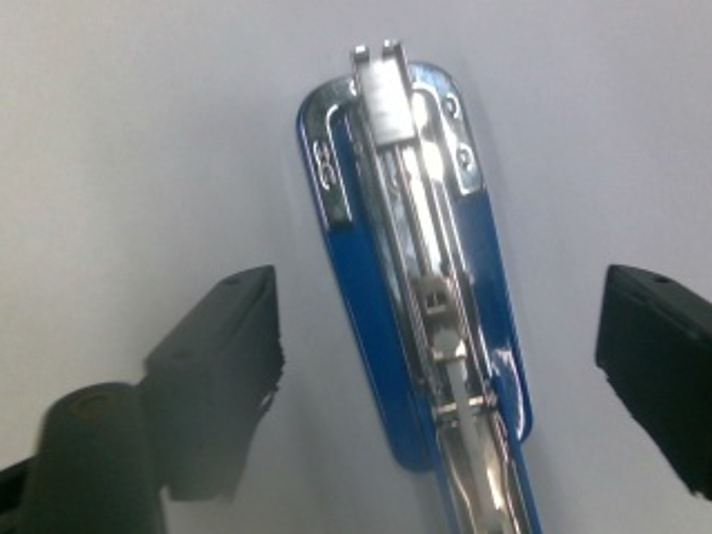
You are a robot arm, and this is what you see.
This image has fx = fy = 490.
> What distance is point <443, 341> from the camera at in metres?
0.137m
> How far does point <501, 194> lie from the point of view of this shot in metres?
0.168m
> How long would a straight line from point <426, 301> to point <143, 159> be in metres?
0.111m
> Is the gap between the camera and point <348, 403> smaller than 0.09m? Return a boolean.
false
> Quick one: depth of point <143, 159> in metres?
0.174m
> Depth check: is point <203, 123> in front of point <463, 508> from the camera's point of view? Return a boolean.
false
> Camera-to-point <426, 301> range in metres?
0.139m
